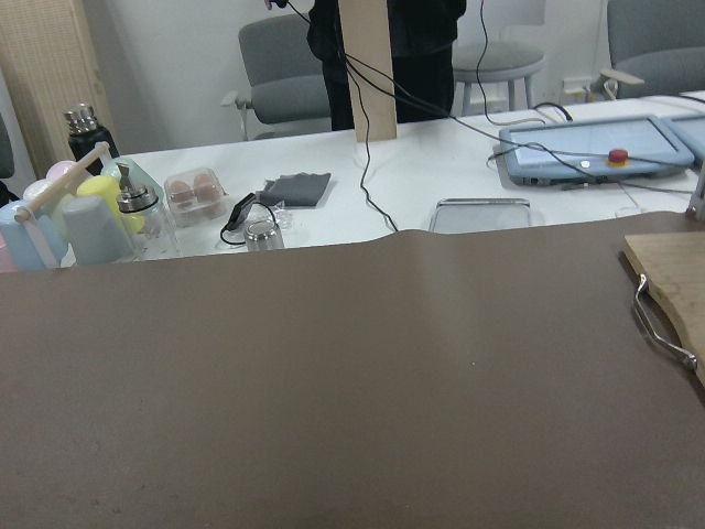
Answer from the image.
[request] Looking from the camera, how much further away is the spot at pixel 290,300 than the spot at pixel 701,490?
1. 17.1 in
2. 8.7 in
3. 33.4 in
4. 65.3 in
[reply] 2.
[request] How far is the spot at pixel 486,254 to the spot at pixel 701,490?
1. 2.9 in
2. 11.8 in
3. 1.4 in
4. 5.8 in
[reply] 2.
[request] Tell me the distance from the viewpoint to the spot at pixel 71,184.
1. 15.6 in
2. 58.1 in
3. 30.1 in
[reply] 3.
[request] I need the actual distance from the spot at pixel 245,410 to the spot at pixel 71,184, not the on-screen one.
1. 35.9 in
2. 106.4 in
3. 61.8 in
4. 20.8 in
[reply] 4.
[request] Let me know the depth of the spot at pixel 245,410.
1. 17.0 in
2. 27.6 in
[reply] 1.
